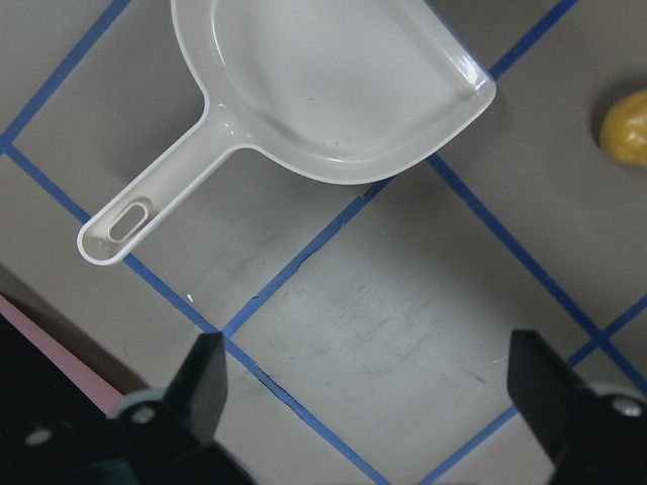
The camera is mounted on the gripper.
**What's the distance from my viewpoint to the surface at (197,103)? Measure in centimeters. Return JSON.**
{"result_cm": 37.8}

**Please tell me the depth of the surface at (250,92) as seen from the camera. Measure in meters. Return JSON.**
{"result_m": 0.366}

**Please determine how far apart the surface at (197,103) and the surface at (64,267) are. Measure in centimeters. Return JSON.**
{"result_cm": 17.7}

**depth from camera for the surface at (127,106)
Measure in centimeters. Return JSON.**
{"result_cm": 37.7}

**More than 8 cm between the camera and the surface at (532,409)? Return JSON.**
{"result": true}

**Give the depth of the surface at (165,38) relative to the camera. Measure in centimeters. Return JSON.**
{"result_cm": 37.1}

